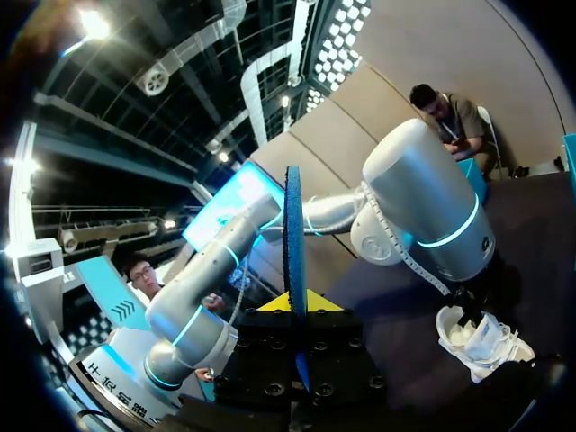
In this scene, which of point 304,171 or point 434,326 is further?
point 304,171

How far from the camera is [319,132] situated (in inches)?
87.37

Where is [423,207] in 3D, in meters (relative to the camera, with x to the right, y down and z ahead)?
(0.115, -0.013, 0.151)

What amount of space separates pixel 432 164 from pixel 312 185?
6.599 feet

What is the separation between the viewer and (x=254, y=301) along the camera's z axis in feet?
6.971

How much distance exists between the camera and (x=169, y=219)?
5818 mm

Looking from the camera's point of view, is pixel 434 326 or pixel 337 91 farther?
pixel 337 91

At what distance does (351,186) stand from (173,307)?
2.286m

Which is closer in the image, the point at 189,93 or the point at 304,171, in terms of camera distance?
the point at 304,171

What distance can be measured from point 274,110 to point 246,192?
17.565 ft

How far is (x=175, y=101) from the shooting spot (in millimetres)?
3202

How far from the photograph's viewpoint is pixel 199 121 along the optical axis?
177.89 inches

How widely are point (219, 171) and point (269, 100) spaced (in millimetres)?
3249

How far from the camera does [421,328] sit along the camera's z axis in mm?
373

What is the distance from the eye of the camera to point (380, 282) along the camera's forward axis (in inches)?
26.93

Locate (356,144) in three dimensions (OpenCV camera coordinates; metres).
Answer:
(0.734, -1.011, 2.276)

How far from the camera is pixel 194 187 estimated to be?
5870mm

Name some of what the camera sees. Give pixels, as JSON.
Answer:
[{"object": "insole", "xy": [294, 234]}]
